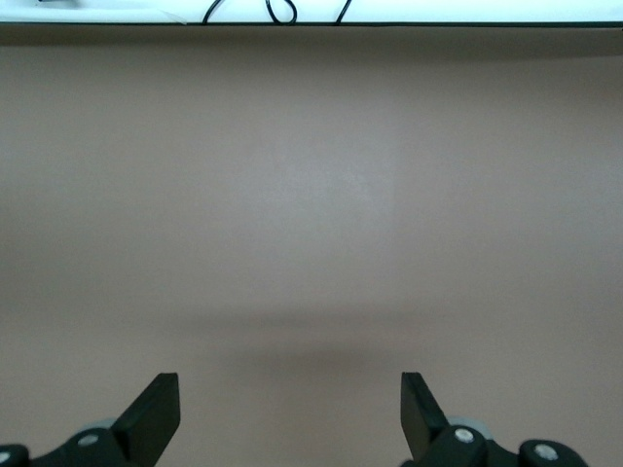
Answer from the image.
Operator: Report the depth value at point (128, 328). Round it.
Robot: That's 62 cm.
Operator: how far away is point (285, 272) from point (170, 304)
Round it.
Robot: It's about 20 cm.
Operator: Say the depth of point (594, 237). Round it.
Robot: Roughly 62 cm.
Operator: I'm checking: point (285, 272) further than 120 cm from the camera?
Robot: No
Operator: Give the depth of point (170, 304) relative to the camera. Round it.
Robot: Depth: 62 cm.
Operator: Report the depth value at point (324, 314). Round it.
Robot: Approximately 62 cm.
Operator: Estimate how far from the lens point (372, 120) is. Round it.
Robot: It's 62 cm away.
